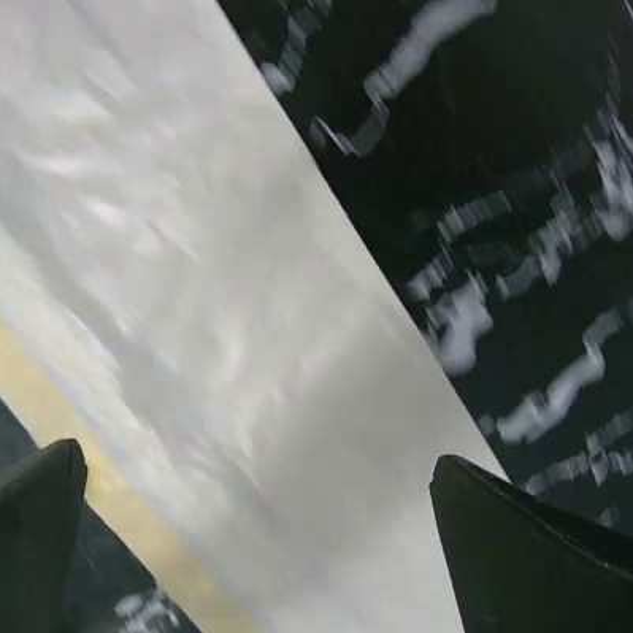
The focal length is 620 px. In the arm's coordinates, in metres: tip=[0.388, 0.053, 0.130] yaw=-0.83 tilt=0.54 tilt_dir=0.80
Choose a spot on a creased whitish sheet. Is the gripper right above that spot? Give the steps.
Creased whitish sheet: at (102, 157)
Going straight down, the gripper lands at: (265, 341)
Offset right in the picture ~ -0.063 m
Offset up in the picture ~ 0.074 m
Picture right, in the arm's axes = (cos(yaw), sin(yaw)) = (cos(-0.83), sin(-0.83)) = (0.675, -0.738)
Picture up, in the arm's axes = (-sin(yaw), cos(yaw)) = (0.738, 0.675)
Move = offset right * picture right + offset up * picture up = -0.063 * (0.675, -0.738) + 0.074 * (0.738, 0.675) = (0.012, 0.096) m
New position = tip + move = (0.388, 0.053) + (0.012, 0.096) = (0.400, 0.149) m
Distance to move = sqrt(0.012**2 + 0.096**2) = 0.097 m
Lined up (within 0.02 m)? 0.097 >= 0.02, so no
